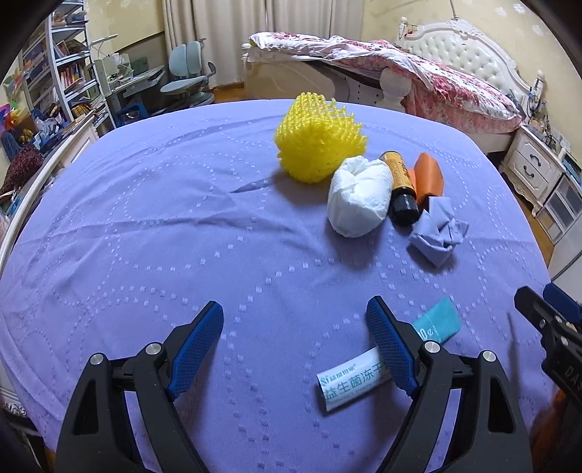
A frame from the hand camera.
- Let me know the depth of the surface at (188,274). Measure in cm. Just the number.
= 12.9
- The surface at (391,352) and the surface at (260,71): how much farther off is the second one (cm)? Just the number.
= 126.4
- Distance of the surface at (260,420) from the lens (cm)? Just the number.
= 8.3
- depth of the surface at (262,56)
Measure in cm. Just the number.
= 112.0
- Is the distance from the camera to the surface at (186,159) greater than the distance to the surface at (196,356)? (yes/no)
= Yes
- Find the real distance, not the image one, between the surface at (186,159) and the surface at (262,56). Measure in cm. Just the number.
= 151.2
